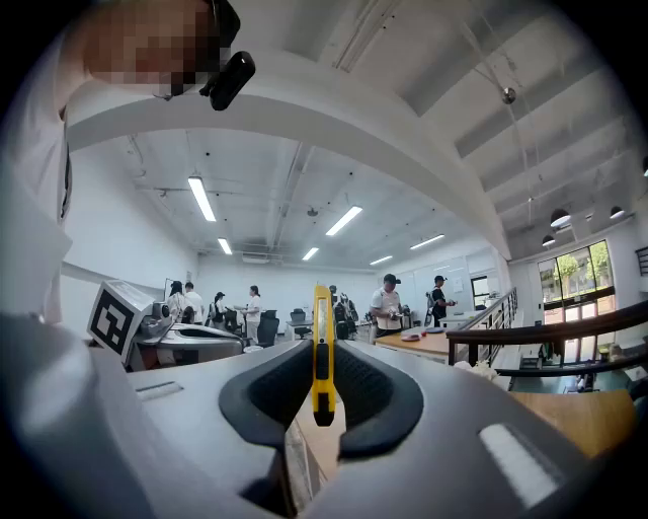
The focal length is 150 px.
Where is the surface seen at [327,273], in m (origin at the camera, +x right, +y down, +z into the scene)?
(0.189, 0.404, 6.171)

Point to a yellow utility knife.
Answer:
[321, 354]

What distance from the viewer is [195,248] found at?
4538 millimetres

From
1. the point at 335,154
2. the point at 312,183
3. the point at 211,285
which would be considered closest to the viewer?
the point at 335,154

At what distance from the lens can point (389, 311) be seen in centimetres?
210.1

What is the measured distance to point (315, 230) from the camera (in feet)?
16.390

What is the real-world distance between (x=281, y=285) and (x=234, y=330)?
231.1 cm

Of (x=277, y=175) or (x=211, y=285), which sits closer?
(x=277, y=175)

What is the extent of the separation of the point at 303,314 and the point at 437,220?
561.2 centimetres

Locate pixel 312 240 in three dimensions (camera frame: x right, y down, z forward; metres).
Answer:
(-0.396, -0.847, 5.713)

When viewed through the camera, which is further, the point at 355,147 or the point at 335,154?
the point at 335,154

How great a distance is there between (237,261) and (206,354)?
6130 mm

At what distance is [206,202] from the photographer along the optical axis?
2118mm

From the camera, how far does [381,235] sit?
5.584 metres

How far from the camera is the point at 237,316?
4763mm

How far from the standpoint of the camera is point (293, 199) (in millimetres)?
3262

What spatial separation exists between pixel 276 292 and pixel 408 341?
4.844 metres

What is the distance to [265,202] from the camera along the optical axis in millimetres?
3305
